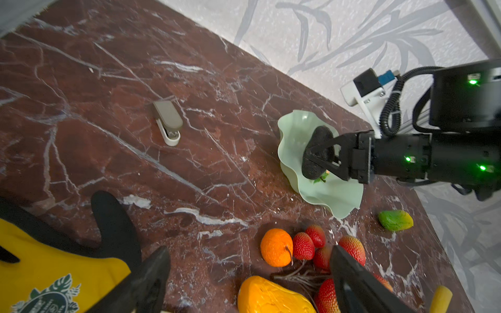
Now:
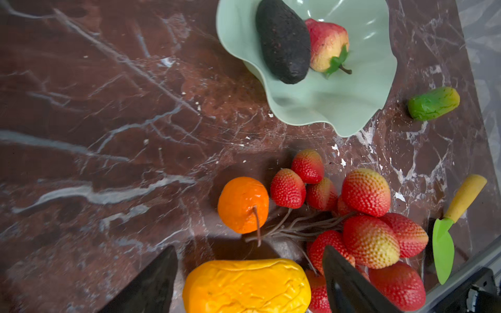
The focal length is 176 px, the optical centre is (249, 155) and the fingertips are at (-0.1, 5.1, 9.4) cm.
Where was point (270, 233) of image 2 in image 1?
[289, 275]
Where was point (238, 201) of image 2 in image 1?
[277, 240]
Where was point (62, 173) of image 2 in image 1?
[188, 199]
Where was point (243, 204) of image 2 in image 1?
[280, 242]
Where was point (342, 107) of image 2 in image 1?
[334, 203]
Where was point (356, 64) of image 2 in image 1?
[341, 182]
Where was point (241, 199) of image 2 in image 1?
[279, 239]
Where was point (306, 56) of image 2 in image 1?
[321, 165]
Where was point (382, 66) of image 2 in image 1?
[354, 186]
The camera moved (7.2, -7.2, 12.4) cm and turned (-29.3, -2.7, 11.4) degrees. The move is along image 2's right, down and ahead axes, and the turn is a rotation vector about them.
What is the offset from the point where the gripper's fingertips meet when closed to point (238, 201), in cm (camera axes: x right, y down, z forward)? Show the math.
Match in image 1: (277, 240)
Lens distortion: small, but non-square pixels can throw off triangulation
Depth ≈ 15.3 cm
Right of the camera ≈ -0.9 cm
Down from the camera ≈ 3.7 cm
Offset = (right, down, depth) - fingertips = (-0.9, 3.7, 15.3) - (-0.1, 5.1, 9.4) = (-0.8, -1.4, 5.9) cm
Between the fingers? no
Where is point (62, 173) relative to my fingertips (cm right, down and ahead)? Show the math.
Match in image 1: (188, 199)
Lens distortion: small
With the camera's turn undone = (188, 199) rotated by (29.3, 2.7, -11.4) degrees = (198, 118)
Disparity in x = 198 - 62 = 136 px
Pixels from centre = 198 - 249 = -51 px
Depth = (focal length · move right - pixels from centre · move ahead) / disparity = (176 · 7.2 - (-51) · 12.4) / 136 = (1267.2 - (-632.4)) / 136 = 1899.6 / 136 = 14.0 cm
Right of the camera = (x - centre x) · depth / focal length = (62 - 249) · 14.0 / 176 = -14.9 cm
Down from the camera = (y - centre y) · depth / focal length = (173 - 155) · 14.0 / 176 = 1.4 cm
Offset = (right, down, depth) - fingertips = (-14.9, 1.4, 14.0) - (-0.1, 5.1, 9.4) = (-14.8, -3.7, 4.6) cm
Between the fingers? no
